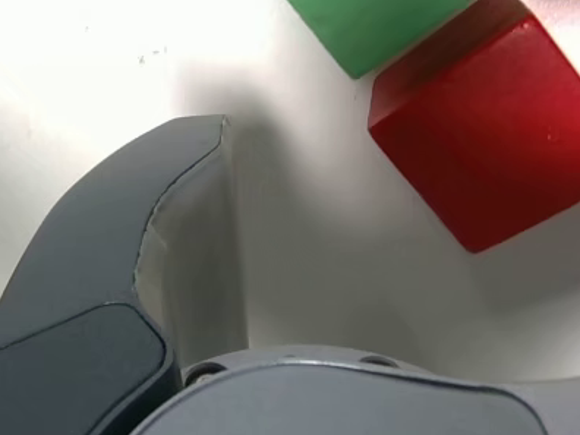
Could you estimate how far pixel x=542, y=232 is from the camera?
Options: 3.2 in | 7.0 in
7.0 in
please estimate depth for pixel x=277, y=208
Options: 7.5 in | 16.1 in
7.5 in
hey which is further back, pixel x=147, y=35 or pixel x=62, y=293
Options: pixel x=62, y=293 | pixel x=147, y=35
pixel x=147, y=35
If I'm looking through this camera, how far away is pixel x=148, y=110?
Options: 7.1 in | 10.5 in
7.1 in
